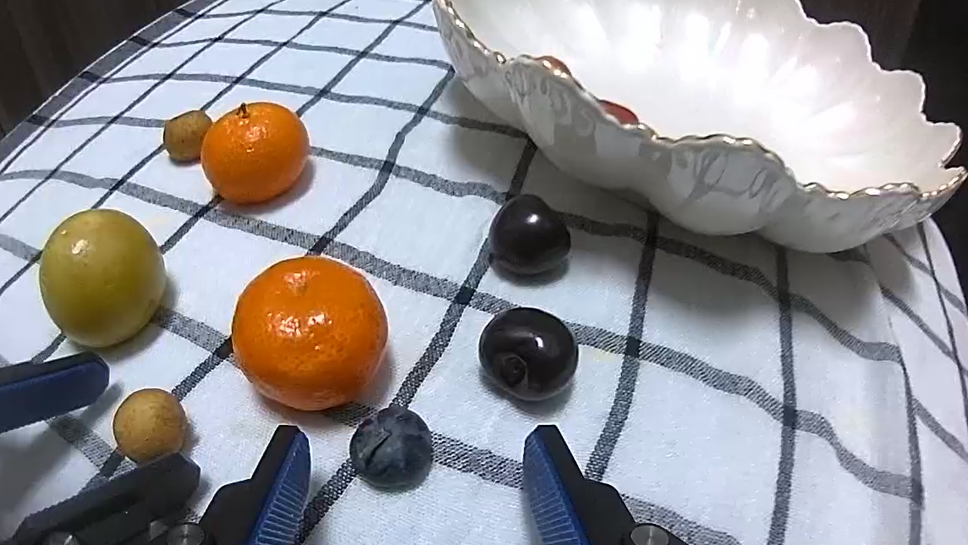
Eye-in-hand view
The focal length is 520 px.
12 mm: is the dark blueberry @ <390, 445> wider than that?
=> yes
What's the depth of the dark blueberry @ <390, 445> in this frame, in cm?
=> Somewhere near 13.0 cm.
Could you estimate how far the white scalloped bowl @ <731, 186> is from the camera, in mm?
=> The white scalloped bowl @ <731, 186> sits about 129 mm away.
